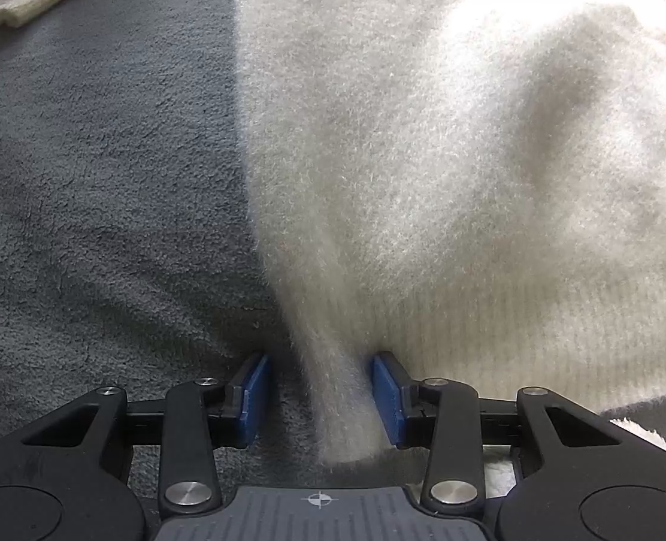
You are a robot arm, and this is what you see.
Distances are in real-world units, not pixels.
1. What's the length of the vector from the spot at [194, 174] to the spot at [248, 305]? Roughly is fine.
Estimated: 2 inches.
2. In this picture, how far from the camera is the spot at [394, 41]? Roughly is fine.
Maybe 7 inches.
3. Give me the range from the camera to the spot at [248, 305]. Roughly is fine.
Roughly 6 inches from the viewpoint.
